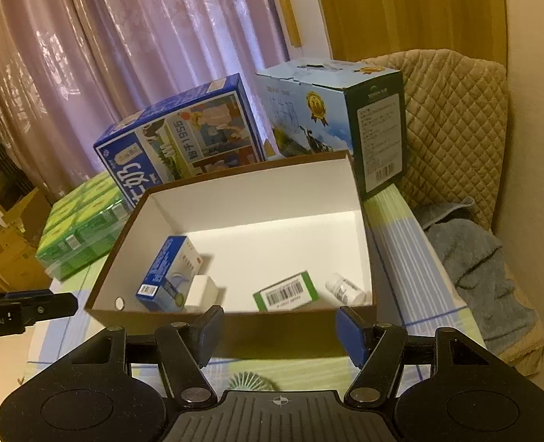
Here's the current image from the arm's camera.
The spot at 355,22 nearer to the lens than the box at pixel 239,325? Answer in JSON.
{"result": false}
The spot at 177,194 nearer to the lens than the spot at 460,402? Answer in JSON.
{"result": false}
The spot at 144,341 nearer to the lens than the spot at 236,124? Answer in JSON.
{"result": true}
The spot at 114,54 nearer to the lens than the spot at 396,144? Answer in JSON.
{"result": false}
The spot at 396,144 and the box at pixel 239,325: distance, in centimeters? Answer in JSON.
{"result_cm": 37.9}
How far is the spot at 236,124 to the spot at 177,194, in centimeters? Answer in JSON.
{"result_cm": 15.1}
